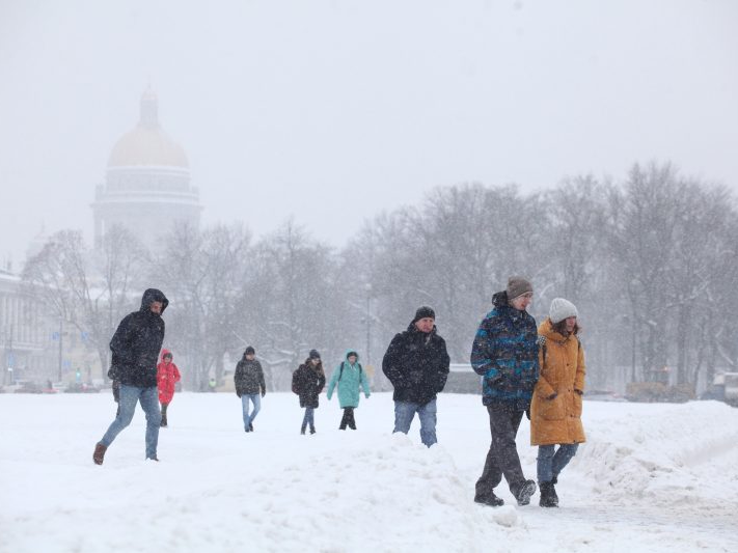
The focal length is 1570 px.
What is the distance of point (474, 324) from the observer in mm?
74232

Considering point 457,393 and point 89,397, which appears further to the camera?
point 457,393

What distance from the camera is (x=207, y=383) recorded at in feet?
257

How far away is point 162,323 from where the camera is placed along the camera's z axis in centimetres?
1515

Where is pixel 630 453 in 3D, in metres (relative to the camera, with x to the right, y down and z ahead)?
(2.53, 1.72, 15.20)

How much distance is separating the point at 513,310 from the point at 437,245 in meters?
64.1

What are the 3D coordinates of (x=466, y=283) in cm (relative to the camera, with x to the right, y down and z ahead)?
(463, 34, 7467)

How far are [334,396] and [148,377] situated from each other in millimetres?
38713

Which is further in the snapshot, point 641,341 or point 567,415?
point 641,341

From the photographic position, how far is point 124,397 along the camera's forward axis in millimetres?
14516

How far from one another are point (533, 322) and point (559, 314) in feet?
0.71

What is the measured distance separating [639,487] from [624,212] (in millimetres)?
59059

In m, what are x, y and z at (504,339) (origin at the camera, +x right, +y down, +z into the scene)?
(1.03, 0.48, 11.91)

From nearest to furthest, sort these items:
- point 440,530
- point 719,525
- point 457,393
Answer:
point 440,530 → point 719,525 → point 457,393

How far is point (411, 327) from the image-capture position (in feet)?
45.6

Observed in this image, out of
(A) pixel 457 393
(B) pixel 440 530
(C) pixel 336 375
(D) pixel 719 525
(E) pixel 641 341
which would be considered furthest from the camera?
(E) pixel 641 341

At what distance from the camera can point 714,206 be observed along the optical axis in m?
71.8

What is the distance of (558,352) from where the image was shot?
1225 cm

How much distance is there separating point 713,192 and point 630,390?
41.0ft

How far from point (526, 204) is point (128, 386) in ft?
207

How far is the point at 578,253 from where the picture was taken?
72.3 m

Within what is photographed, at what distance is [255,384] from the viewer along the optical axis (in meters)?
24.2

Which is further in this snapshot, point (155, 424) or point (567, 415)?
point (155, 424)
